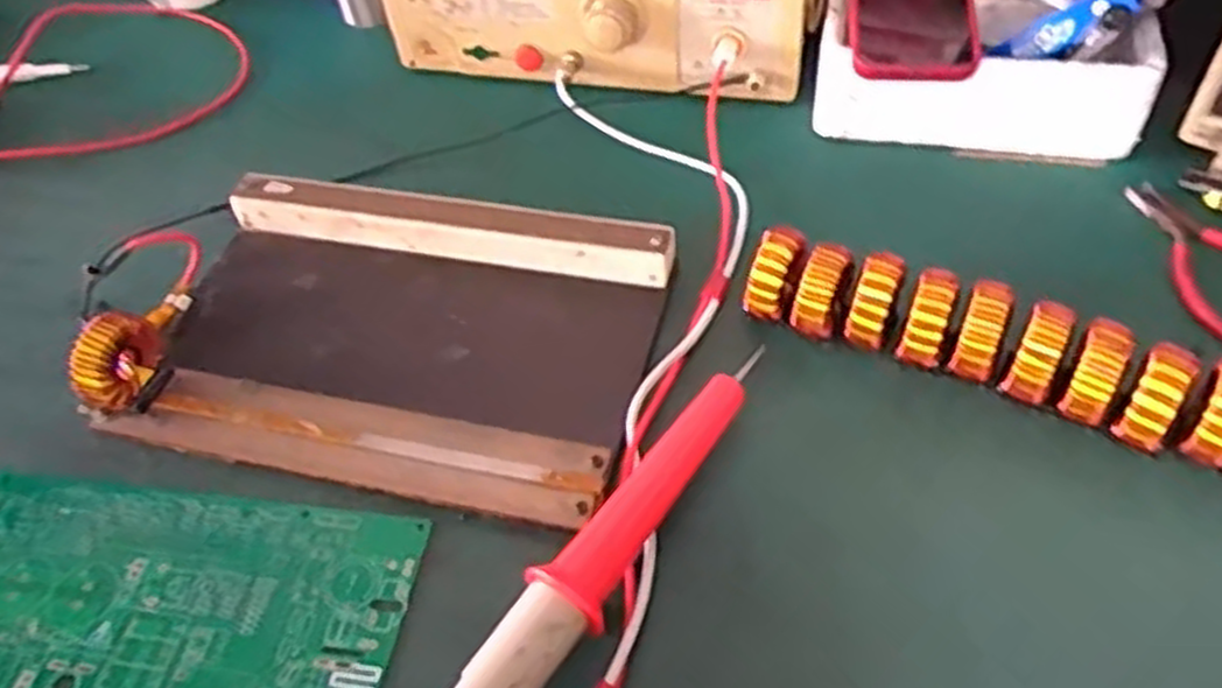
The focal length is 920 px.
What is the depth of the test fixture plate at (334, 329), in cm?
54.3
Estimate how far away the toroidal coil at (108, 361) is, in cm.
50.3
